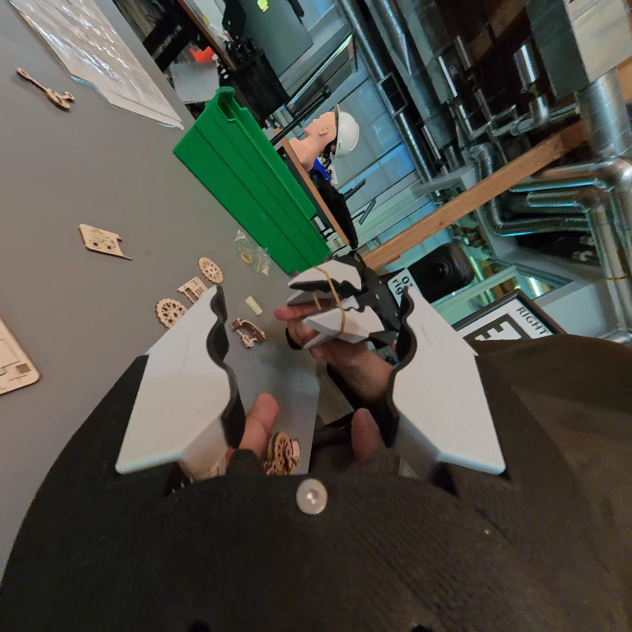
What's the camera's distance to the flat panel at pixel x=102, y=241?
Approx. 198 mm.
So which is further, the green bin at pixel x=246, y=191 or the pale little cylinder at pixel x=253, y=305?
The green bin.
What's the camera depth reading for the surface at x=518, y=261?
Approx. 3579 mm.
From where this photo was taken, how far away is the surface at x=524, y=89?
Approx. 2172 mm.
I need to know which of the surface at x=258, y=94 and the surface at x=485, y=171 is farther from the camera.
The surface at x=485, y=171.
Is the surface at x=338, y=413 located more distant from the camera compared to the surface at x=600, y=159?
Nope.
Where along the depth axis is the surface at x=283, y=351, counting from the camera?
Approx. 357 mm.
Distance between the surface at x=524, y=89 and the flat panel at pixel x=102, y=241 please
Approx. 3256 mm.
